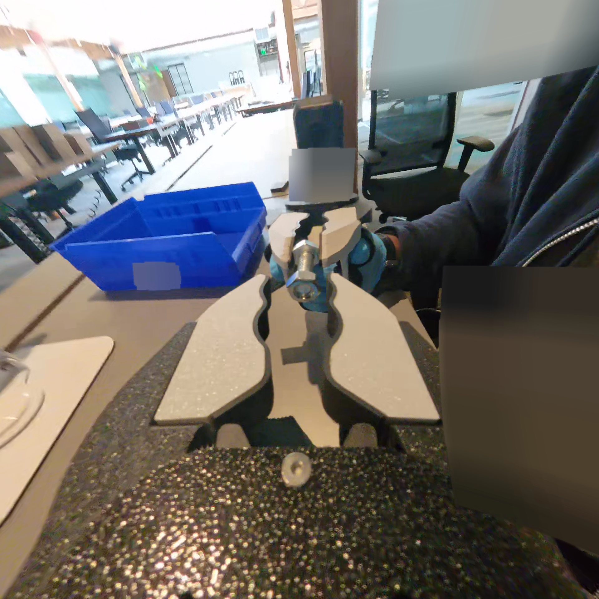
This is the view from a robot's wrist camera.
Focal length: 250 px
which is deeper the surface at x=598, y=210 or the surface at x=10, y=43 The surface at x=10, y=43.
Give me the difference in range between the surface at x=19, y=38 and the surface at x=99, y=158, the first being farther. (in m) 1.59 meters.
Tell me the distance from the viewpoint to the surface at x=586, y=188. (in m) 0.20 meters.
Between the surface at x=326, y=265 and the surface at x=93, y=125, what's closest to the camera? The surface at x=326, y=265.
